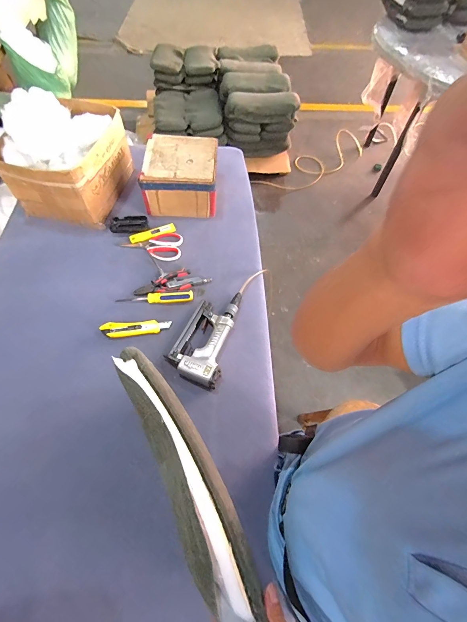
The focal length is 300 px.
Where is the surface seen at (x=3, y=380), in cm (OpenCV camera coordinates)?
(-54.4, 16.3, 69.7)

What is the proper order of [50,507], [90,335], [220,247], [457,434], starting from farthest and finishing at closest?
[220,247]
[90,335]
[50,507]
[457,434]

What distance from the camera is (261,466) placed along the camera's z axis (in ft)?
2.03

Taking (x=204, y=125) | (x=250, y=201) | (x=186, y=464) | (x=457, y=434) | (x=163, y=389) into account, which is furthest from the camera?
(x=204, y=125)

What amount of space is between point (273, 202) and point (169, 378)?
178.1 cm

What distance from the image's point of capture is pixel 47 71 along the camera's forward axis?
68.03 inches

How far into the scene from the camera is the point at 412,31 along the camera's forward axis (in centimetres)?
170.5

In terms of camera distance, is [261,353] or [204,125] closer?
[261,353]

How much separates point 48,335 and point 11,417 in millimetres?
198

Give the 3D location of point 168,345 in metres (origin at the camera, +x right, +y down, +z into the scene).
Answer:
(-0.157, 0.082, 0.723)

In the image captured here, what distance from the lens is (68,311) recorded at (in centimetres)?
77.0

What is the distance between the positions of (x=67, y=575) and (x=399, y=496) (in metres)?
0.57

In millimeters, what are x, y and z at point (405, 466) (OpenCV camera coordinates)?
(147, 134, 264)

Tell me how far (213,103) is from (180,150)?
4.933 feet

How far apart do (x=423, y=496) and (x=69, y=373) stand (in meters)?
0.72

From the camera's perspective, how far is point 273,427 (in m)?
0.67

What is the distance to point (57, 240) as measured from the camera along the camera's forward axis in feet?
2.91

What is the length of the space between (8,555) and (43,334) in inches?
17.43

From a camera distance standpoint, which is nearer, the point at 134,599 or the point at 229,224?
the point at 134,599

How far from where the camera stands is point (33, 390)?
2.277ft

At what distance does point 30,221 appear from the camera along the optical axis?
922 mm

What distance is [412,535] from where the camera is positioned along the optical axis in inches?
9.14

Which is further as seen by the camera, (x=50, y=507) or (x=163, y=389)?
(x=50, y=507)
